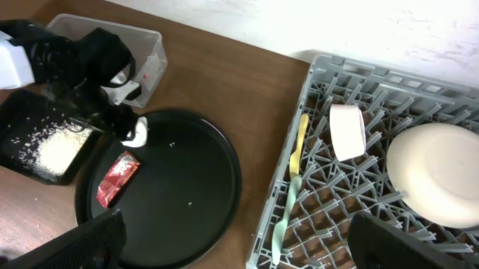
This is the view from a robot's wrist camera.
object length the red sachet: 12.1 cm
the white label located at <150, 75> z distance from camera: 61.3 cm
